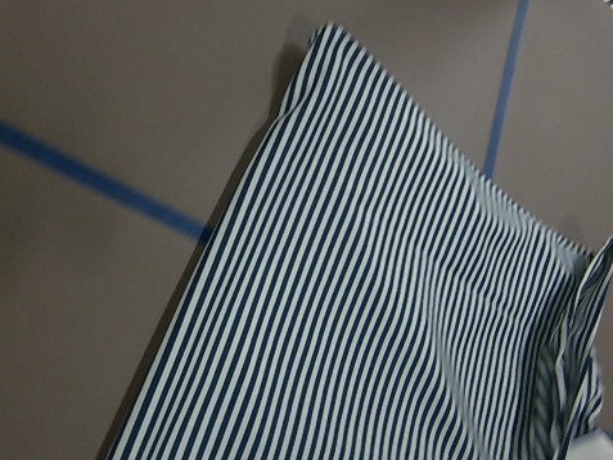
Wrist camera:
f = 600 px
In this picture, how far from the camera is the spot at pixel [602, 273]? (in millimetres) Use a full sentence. From where the picture was taken, the spot at pixel [602, 273] is about 457 mm away.
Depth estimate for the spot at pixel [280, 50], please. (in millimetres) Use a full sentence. In this image, the depth of the spot at pixel [280, 50] is roughly 348 mm.
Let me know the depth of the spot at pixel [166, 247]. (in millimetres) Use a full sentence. In this image, the depth of the spot at pixel [166, 247] is roughly 289 mm.
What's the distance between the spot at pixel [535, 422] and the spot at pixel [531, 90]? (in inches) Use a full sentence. distance from the spot at pixel [535, 422] to the spot at pixel [531, 90] is roughly 9.7 in
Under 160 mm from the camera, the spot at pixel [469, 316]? No.
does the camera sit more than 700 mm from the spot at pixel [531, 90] No.
